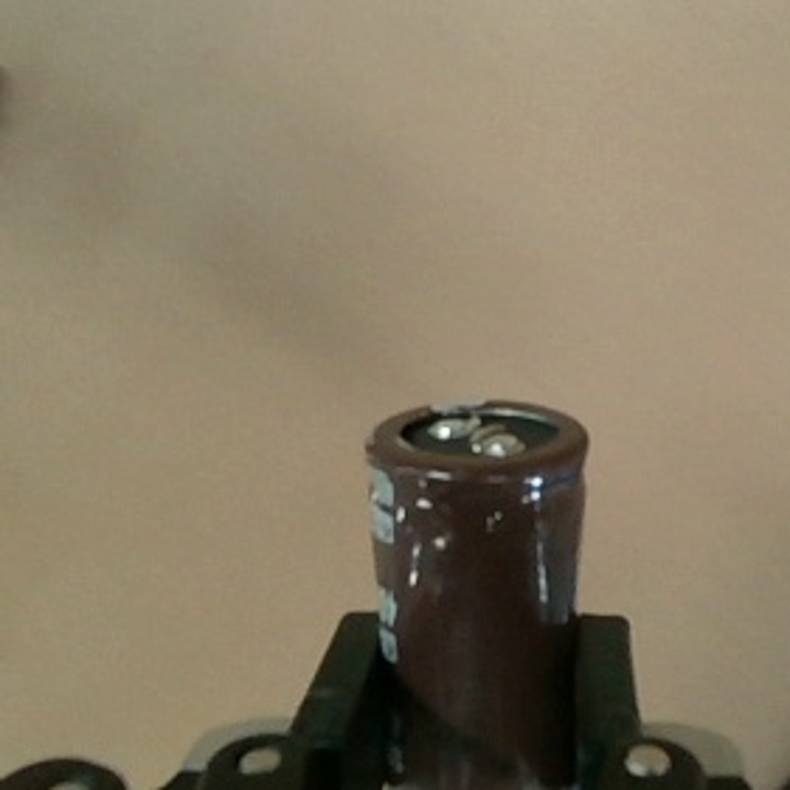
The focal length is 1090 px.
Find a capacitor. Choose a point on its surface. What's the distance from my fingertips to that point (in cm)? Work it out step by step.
Where the fingertips would meet: pixel (480, 716), depth: about 16.4 cm
Capacitor: pixel (476, 648), depth: about 14.1 cm
Forward = object depth - fingertip depth = 14.1 - 16.4 = -2.3 cm
Right of the fingertips: about 0.1 cm
Down from the fingertips: about -1.8 cm
Total distance = sqrt(forward^2 + right^2 + down^2) = sqrt((-2.3)^2 + 0.1^2 + (-1.8)^2) = 2.9 cm
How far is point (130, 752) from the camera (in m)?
0.355
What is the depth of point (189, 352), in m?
0.333
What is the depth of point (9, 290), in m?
0.343
